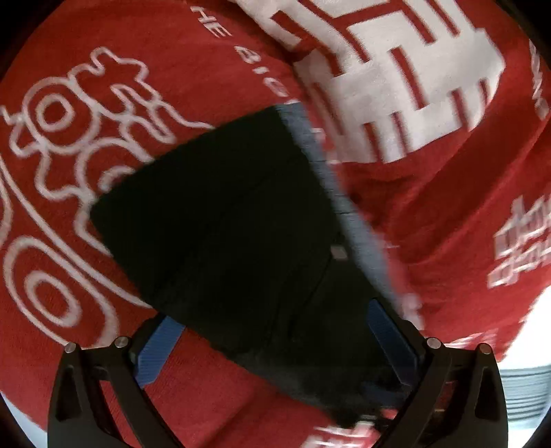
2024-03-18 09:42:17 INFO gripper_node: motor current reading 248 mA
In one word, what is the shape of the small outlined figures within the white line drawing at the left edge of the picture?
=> Circular
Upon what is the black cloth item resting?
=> The black cloth item is resting on a red fabric with white patterns.
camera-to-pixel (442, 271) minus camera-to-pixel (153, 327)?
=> Pixel (442, 271) is farther by 11.8 inches.
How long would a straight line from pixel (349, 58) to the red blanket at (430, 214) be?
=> About 11.0 inches, straight-line.
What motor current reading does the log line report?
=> 248 mA
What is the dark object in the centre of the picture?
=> A folded black cloth
